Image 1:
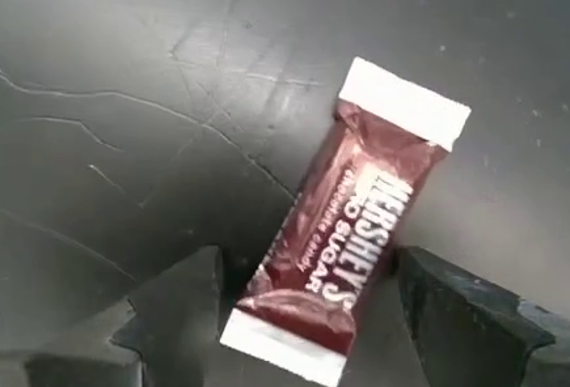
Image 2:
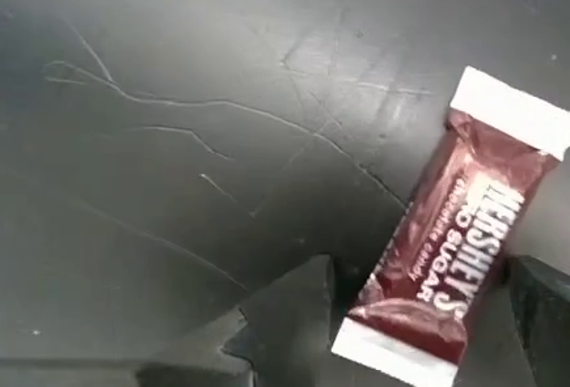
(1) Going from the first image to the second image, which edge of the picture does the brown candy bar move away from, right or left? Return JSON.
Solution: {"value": "left"}
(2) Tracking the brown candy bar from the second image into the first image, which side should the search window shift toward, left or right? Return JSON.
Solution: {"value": "left"}
